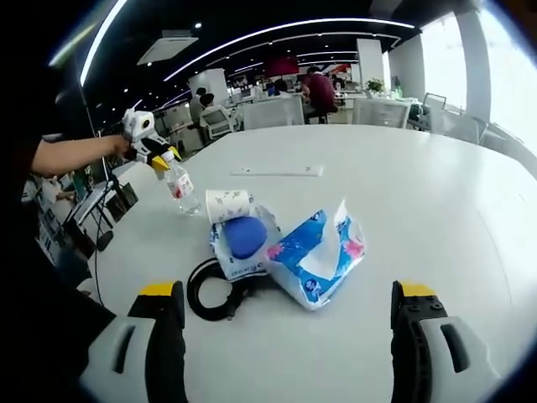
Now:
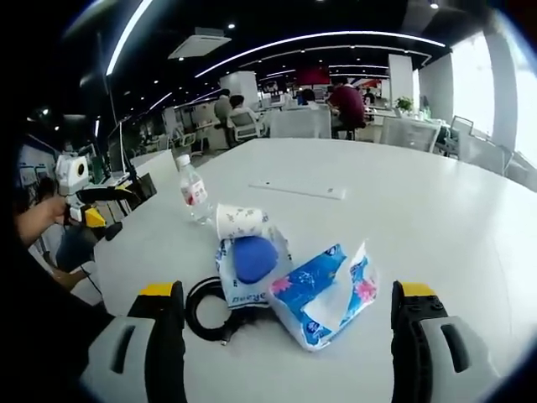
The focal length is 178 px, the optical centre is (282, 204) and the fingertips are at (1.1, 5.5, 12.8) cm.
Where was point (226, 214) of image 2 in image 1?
[215, 198]
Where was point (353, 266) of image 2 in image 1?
[338, 225]
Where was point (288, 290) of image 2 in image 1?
[282, 253]
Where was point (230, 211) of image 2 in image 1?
[218, 195]
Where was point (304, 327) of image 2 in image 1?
[303, 285]
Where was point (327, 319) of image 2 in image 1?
[322, 269]
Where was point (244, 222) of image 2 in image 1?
[232, 203]
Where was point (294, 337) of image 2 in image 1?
[295, 297]
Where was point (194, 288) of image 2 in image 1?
[193, 272]
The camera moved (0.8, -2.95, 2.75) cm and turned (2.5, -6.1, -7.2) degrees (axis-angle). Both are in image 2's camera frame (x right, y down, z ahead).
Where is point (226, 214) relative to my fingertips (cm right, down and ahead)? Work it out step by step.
Same point in image 1: (215, 198)
Lens distortion: too large to triangulate
Depth by eye ≈ 31.3 cm
Right of the camera ≈ -10.2 cm
Down from the camera ≈ 1.8 cm
Offset = (right, down, depth) - fingertips = (-10.2, 1.8, 31.3) - (1.1, 5.5, 12.8) = (-11.3, -3.7, 18.5) cm
Between the fingers? no
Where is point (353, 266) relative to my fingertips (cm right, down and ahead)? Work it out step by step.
Same point in image 1: (338, 225)
Lens distortion: too large to triangulate
Depth by eye ≈ 21.2 cm
Right of the camera ≈ 9.4 cm
Down from the camera ≈ 8.2 cm
Offset = (right, down, depth) - fingertips = (9.4, 8.2, 21.2) - (1.1, 5.5, 12.8) = (8.3, 2.7, 8.4) cm
Between the fingers? no
